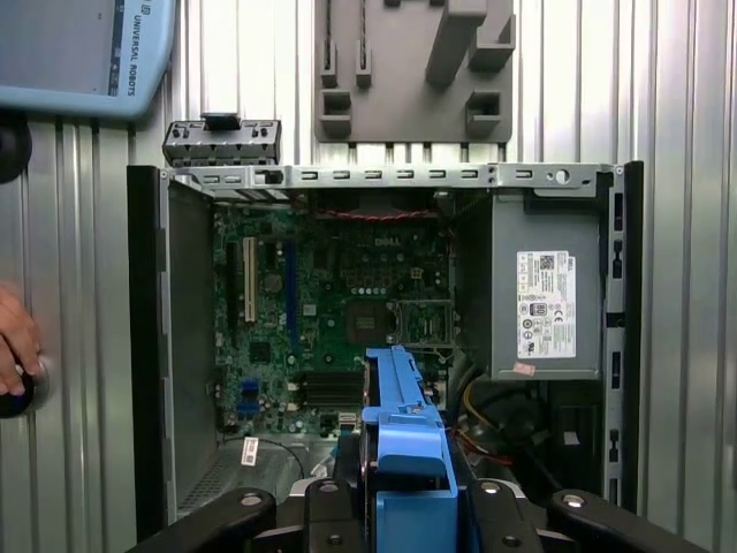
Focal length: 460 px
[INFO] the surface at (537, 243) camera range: 328 mm
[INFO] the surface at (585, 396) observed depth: 343 mm
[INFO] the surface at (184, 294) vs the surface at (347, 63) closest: the surface at (184, 294)
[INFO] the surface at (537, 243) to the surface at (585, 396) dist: 123 mm
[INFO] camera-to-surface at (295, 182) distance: 314 mm
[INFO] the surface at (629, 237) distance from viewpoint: 315 mm
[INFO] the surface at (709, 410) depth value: 490 mm
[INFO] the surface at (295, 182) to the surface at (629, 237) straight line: 235 mm
